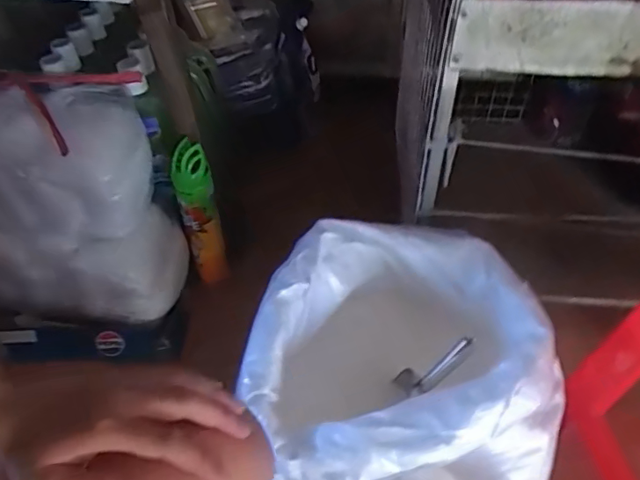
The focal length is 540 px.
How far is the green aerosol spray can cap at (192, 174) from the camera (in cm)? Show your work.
Edge pixels: (185, 138), (197, 202)
Physical span ≈ 11.0 cm
Span in pixels = √((197 - 185)² + (202 - 138)²) = 65 px
Depth = focal length × physical span / span in pixels = 540 × 11.0 / 65 = 91.4 cm
